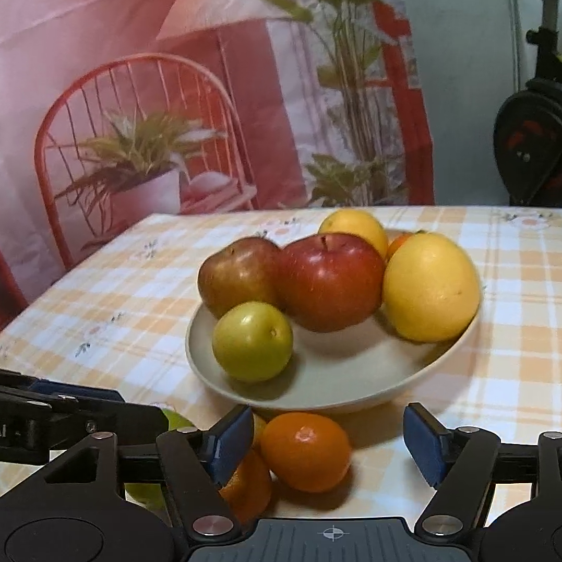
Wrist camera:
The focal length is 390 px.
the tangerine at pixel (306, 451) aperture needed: 4.1 cm
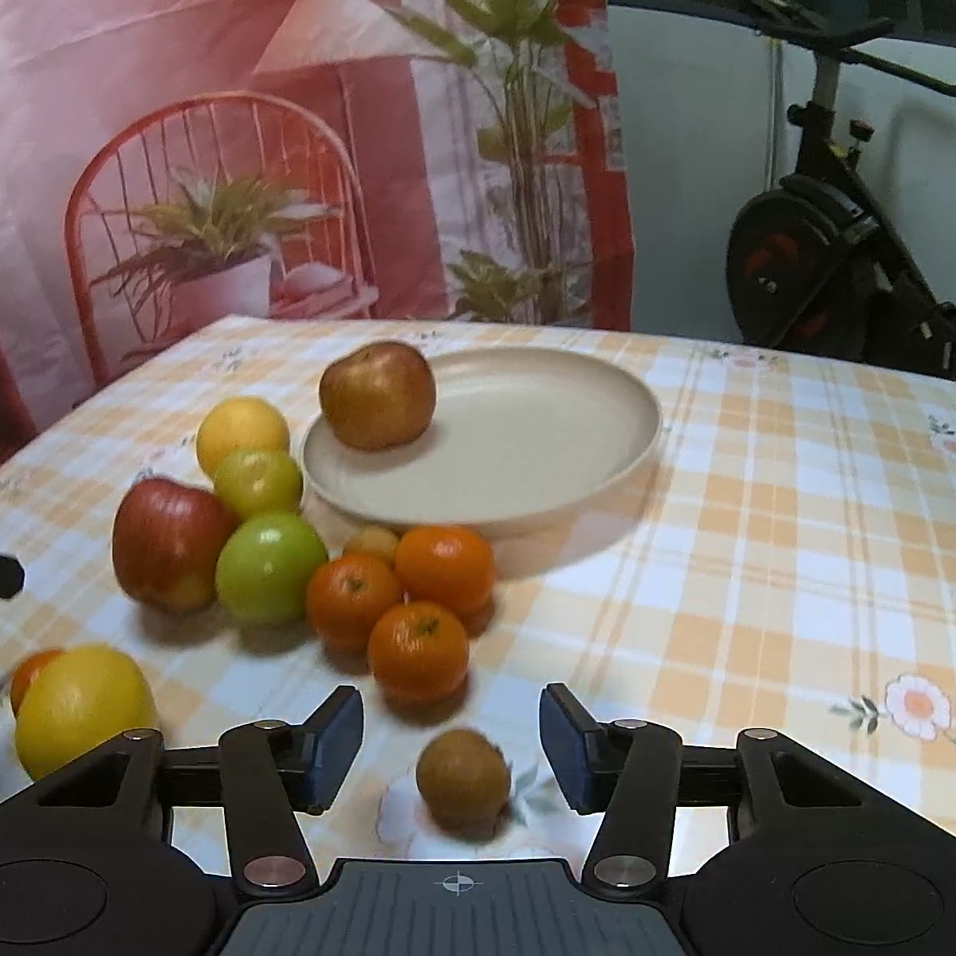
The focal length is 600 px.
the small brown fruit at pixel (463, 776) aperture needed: 2.8 cm
